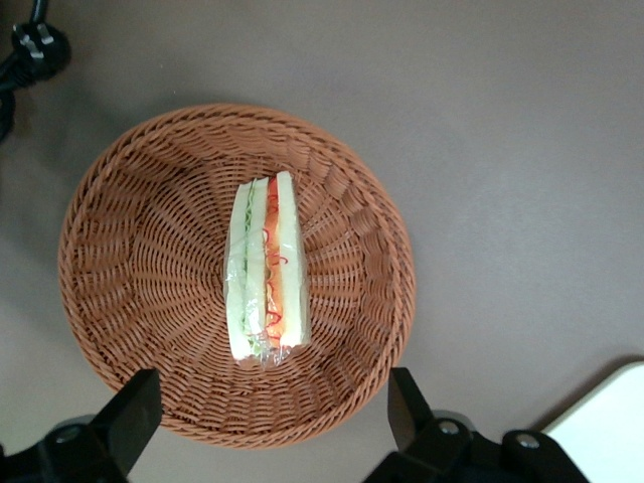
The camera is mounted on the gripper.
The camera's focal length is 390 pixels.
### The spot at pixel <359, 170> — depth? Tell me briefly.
29 cm, roughly.

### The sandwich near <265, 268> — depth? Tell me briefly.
26 cm, roughly.

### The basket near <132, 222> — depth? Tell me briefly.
35 cm, roughly.

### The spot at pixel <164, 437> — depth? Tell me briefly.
42 cm, roughly.

